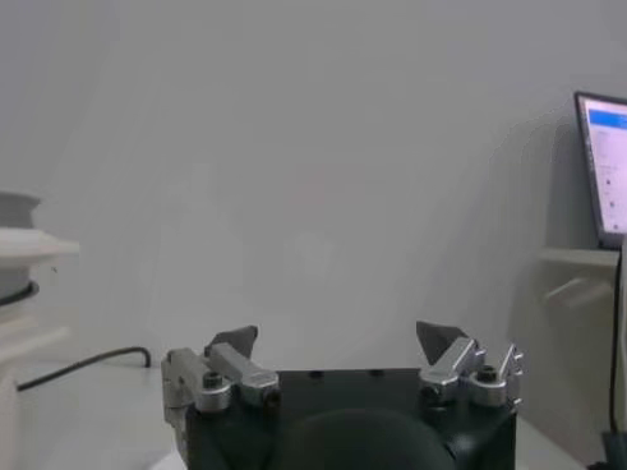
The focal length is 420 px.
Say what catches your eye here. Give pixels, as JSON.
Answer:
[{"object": "black cable", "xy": [83, 364]}]

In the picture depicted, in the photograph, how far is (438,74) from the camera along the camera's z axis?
27.04 inches

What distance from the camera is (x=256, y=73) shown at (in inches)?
25.17

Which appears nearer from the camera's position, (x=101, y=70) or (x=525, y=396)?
(x=101, y=70)

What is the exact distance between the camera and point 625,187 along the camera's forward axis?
2.146 ft

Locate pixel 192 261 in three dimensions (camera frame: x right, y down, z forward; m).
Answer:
(-0.179, 0.039, 0.628)

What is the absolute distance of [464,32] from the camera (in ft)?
2.278

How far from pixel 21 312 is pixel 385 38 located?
61.3cm

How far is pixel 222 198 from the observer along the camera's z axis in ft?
2.086

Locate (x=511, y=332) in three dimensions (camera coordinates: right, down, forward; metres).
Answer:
(0.342, 0.169, 0.710)

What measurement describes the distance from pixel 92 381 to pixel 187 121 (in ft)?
1.225

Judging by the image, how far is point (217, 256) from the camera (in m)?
0.634

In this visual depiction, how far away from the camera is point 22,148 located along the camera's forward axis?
598 mm

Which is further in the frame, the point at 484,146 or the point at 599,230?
the point at 484,146

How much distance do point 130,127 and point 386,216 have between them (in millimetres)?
405

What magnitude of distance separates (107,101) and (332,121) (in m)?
0.328

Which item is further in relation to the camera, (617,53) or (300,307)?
(617,53)

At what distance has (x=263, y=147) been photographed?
644mm
